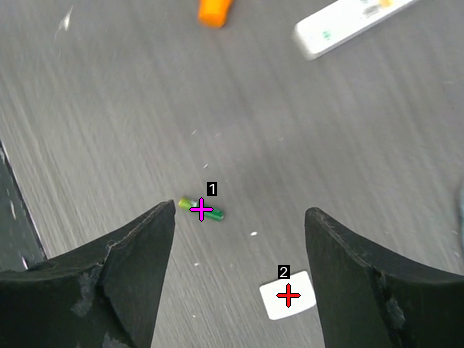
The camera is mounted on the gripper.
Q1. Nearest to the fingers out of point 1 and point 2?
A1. point 1

